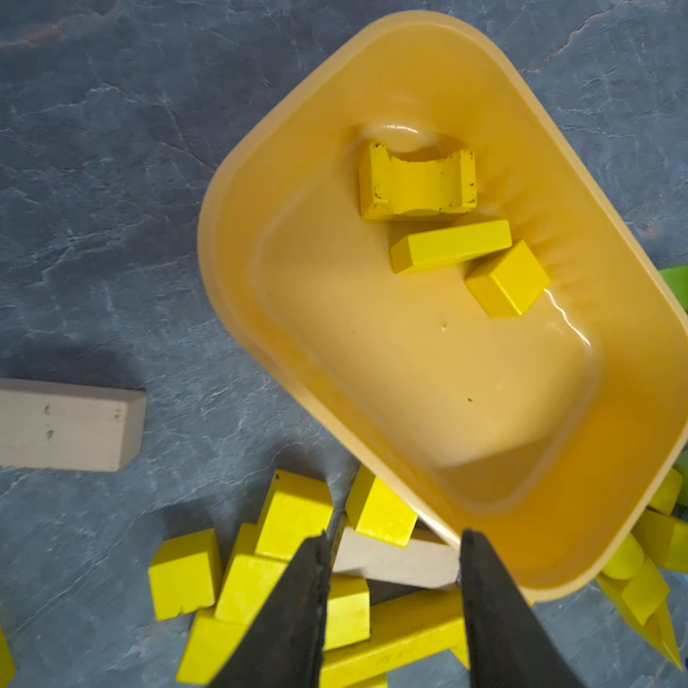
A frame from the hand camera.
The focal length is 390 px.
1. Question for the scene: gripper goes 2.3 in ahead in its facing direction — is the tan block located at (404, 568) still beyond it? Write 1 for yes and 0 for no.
1
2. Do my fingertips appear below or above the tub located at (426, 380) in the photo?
Below.
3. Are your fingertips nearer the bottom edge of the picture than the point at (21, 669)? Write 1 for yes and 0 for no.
0.
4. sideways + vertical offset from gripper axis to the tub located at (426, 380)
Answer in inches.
Right by 0.9 in, down by 1.5 in.
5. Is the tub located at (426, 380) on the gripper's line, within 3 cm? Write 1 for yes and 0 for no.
0
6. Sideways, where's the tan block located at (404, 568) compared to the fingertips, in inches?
Right by 0.4 in.
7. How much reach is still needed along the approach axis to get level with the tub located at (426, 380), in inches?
5.3 in.
